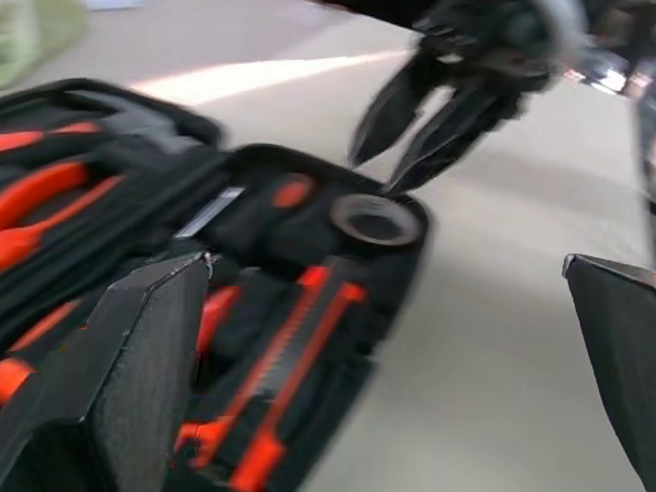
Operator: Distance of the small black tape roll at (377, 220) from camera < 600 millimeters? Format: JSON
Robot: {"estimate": true}
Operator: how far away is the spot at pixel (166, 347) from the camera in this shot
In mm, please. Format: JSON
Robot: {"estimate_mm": 80}
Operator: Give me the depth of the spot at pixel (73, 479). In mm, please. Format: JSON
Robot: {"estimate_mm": 61}
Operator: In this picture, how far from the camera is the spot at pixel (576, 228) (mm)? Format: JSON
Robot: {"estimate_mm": 360}
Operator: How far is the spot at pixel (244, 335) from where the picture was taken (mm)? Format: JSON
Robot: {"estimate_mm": 218}
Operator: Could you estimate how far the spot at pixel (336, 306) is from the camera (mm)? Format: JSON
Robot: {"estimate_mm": 240}
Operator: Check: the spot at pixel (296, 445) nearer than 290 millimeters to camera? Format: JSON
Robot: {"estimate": true}
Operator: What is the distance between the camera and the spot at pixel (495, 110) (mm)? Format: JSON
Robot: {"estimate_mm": 264}
